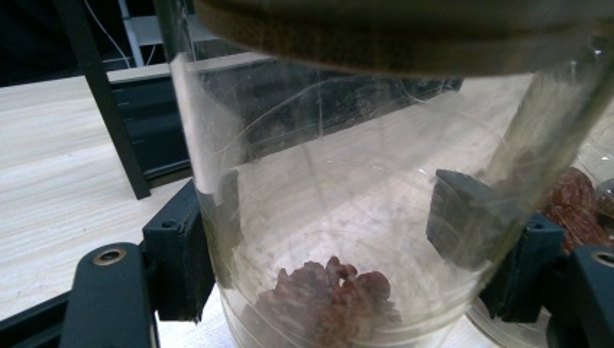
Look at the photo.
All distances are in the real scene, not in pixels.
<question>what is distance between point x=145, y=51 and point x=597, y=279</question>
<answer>228.2 cm.</answer>
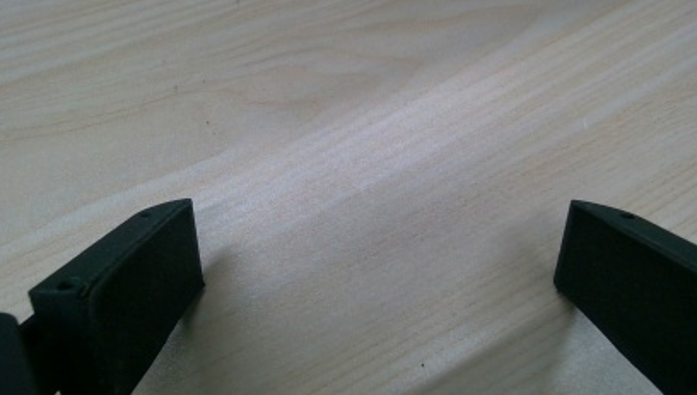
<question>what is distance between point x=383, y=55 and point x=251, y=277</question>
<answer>9.0 cm.</answer>
